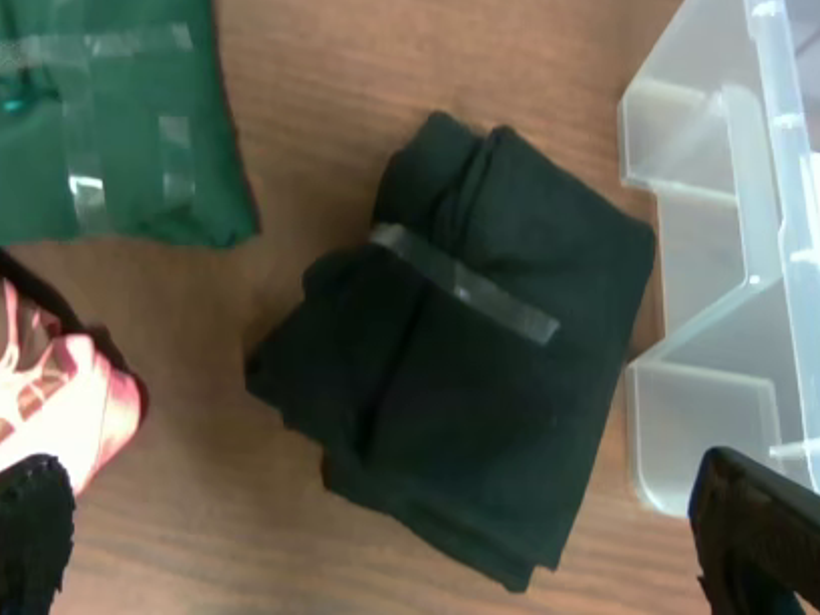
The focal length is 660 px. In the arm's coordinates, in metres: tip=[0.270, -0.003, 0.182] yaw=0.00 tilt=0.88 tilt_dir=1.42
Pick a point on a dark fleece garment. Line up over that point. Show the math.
Dark fleece garment: pixel (451, 411)
Spot straight below the gripper: (280, 520)
Error right in the picture ≈ 0.058 m
Error up in the picture ≈ 0.037 m
Picture right, in the arm's axes = (cos(yaw), sin(yaw)) = (cos(0.00), sin(0.00)) = (1.000, 0.000)
Picture up, in the arm's axes = (-sin(yaw), cos(yaw)) = (0.000, 1.000)
Move = error right × picture right + error up × picture up = 0.058 × (1.000, 0.000) + 0.037 × (0.000, 1.000) = (0.058, 0.037) m
Goal = tip + move = (0.270, -0.003) + (0.058, 0.037) = (0.328, 0.034) m
Distance to move = √(0.058² + 0.037²) = 0.069 m
Lined up to begin with (within 0.02 m)? 0.069 ≥ 0.02, so no
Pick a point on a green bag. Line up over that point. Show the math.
Green bag: pixel (53, 29)
Spot straight below the gripper: (280, 520)
Error right in the picture ≈ -0.114 m
Error up in the picture ≈ 0.196 m
Picture right, in the arm's axes = (cos(yaw), sin(yaw)) = (cos(0.00), sin(0.00)) = (1.000, 0.000)
Picture up, in the arm's axes = (-sin(yaw), cos(yaw)) = (0.000, 1.000)
Move = error right × picture right + error up × picture up = -0.114 × (1.000, 0.000) + 0.196 × (0.000, 1.000) = (-0.114, 0.196) m
Goal = tip + move = (0.270, -0.003) + (-0.114, 0.196) = (0.156, 0.193) m
Distance to move = √((-0.114)² + 0.196²) = 0.227 m
Lined up to begin with (within 0.02 m)? 0.227 ≥ 0.02, so no
